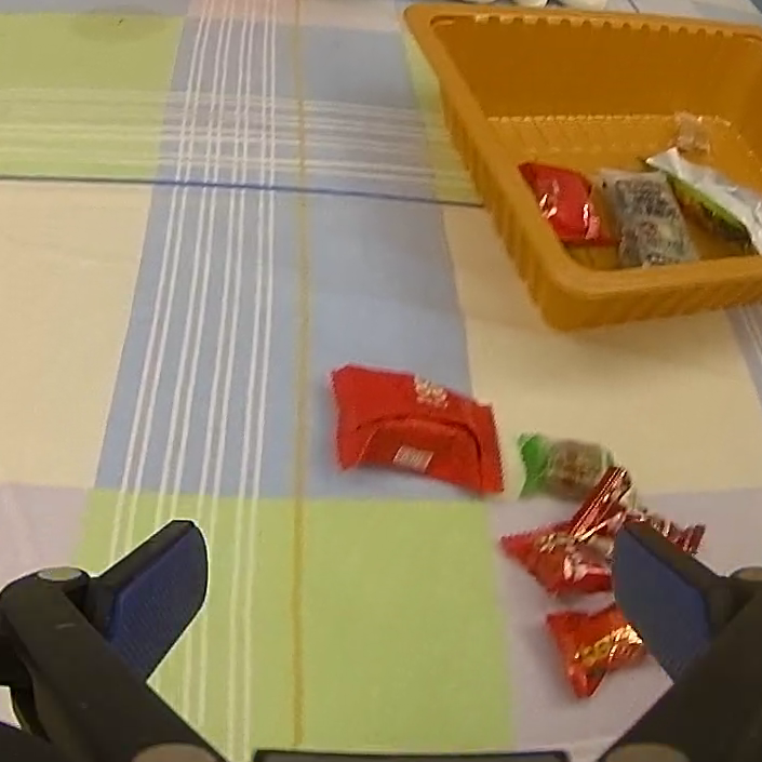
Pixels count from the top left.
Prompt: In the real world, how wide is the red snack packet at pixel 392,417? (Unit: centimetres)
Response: 3.5 cm

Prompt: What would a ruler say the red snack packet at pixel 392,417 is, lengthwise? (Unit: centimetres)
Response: 6.4 cm

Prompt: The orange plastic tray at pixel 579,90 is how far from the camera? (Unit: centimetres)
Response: 47.6 cm

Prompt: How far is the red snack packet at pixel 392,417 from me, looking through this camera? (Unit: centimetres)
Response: 29.6 cm

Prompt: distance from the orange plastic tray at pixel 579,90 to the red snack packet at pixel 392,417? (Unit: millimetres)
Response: 279 mm

